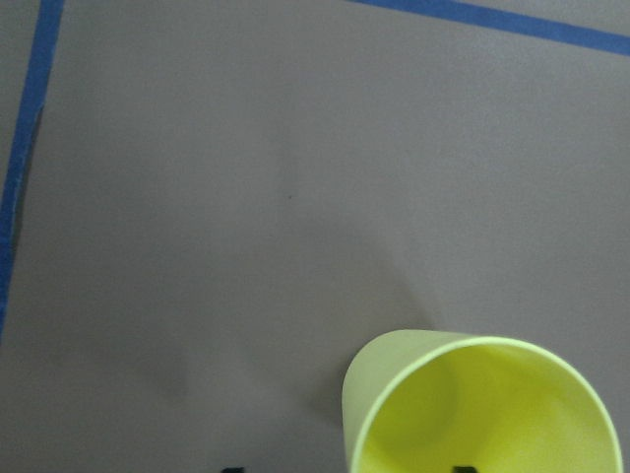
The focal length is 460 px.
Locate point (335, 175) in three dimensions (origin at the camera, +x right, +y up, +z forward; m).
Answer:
(0.009, 0.029, 0.209)

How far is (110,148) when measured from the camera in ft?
0.656

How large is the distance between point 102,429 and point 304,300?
0.101 meters

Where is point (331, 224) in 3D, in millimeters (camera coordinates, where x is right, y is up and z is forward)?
(7, 7, 208)

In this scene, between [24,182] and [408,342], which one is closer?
[408,342]

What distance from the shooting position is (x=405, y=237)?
0.211 m

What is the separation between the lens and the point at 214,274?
202mm

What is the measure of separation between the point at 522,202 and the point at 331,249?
0.309ft

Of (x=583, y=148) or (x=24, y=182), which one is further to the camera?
(x=583, y=148)

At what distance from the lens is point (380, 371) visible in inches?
6.20

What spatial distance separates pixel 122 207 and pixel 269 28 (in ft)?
0.341

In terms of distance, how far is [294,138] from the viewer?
0.208 m

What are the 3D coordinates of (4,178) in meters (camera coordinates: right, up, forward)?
(-0.133, 0.026, 0.195)

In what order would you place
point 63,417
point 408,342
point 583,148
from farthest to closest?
point 583,148, point 63,417, point 408,342

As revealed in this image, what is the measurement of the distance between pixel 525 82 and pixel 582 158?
46mm

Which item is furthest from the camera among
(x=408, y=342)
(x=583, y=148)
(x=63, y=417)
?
(x=583, y=148)

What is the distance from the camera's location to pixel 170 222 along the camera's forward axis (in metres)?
0.201

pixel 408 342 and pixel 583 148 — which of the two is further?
pixel 583 148

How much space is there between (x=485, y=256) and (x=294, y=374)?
10.4 cm

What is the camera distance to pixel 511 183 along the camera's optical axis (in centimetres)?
21.7

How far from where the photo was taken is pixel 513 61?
0.220 meters

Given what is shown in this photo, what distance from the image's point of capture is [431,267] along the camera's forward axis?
21.1 centimetres

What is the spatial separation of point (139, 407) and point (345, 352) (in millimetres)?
92
